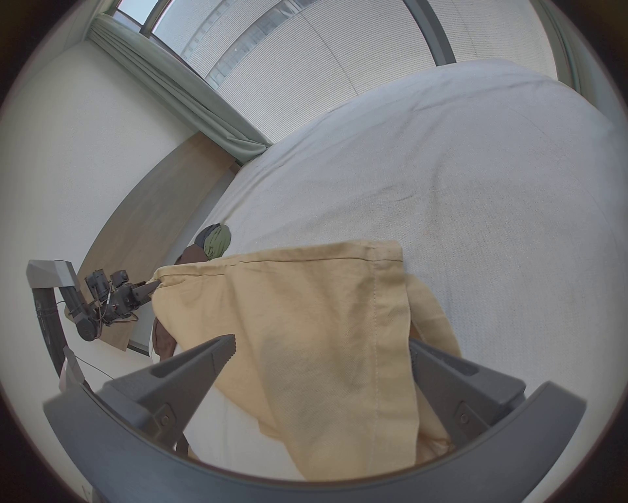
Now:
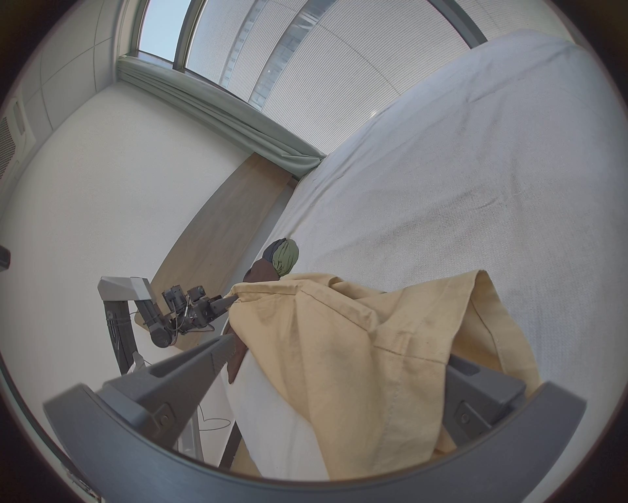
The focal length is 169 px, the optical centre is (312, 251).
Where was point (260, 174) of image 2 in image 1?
[201, 155]
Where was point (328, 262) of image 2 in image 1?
[256, 247]
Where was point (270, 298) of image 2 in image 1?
[194, 281]
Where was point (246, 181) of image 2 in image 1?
[185, 161]
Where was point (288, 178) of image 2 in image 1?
[231, 162]
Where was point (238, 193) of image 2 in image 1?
[176, 173]
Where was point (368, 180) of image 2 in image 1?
[305, 171]
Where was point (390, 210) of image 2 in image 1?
[318, 199]
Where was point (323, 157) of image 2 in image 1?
[269, 145]
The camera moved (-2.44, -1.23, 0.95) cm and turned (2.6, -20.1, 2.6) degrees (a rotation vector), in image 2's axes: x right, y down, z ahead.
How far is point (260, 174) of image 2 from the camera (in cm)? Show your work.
In image 1: (201, 155)
Lens distortion: too large to triangulate
Depth by eye ≈ 124.0 cm
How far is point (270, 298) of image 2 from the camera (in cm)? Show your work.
In image 1: (194, 281)
Lens distortion: too large to triangulate
Depth by eye ≈ 27.0 cm
